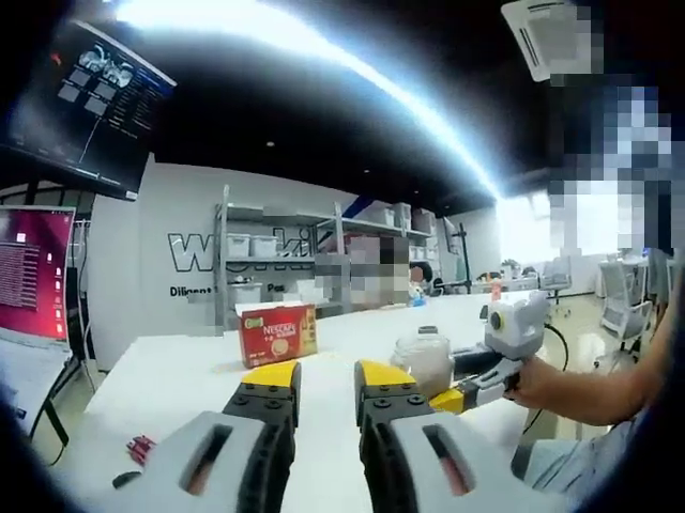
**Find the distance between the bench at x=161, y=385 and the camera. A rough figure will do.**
36 centimeters

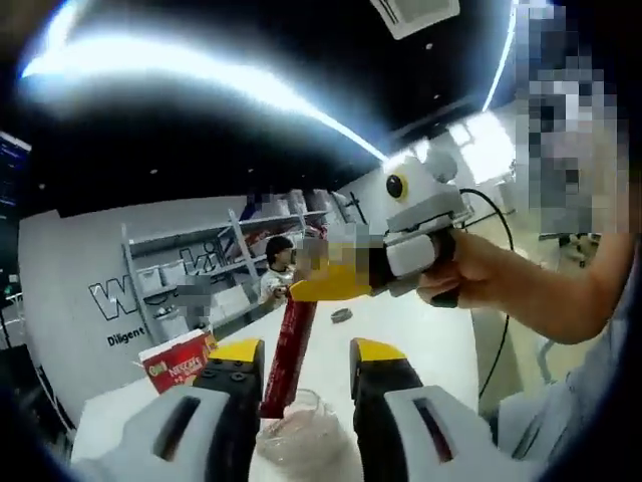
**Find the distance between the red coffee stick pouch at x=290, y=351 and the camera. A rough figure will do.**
12 centimeters

